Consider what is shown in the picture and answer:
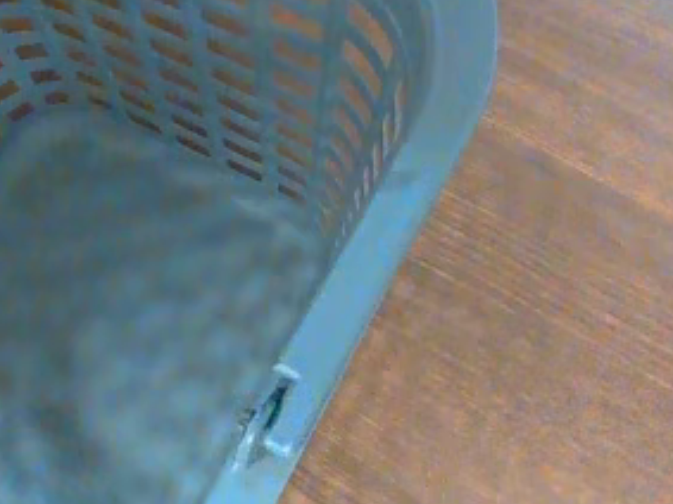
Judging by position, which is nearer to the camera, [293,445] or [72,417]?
[293,445]

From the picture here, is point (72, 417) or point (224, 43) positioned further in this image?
point (72, 417)

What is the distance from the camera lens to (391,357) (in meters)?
0.484

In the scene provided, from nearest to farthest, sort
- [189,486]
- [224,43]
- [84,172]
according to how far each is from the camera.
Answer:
[224,43] < [189,486] < [84,172]

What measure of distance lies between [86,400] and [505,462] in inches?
9.93

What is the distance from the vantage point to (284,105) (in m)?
0.377

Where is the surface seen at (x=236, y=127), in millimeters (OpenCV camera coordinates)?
(-56, -68, 427)

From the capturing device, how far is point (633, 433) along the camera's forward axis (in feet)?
1.543

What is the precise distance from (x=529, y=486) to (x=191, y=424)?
203 mm

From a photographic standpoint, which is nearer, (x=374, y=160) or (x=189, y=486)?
(x=374, y=160)

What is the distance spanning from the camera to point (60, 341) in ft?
1.494

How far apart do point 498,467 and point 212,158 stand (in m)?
0.256

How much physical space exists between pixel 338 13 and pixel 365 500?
0.293 meters

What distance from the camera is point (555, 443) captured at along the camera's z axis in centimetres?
46.9

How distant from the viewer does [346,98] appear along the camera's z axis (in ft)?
1.087

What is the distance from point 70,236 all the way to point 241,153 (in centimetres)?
12.2

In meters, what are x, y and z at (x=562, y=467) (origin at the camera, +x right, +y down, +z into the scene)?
(0.133, 0.128, 0.464)

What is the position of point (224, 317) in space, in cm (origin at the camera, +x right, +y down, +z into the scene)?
(-6.8, 4.0, 46.0)

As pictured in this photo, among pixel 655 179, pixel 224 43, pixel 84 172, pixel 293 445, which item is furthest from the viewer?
pixel 655 179

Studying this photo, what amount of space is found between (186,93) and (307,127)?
0.080 m

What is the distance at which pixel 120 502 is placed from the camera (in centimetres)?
42.7

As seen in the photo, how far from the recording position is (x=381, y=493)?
460 millimetres

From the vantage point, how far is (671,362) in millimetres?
483
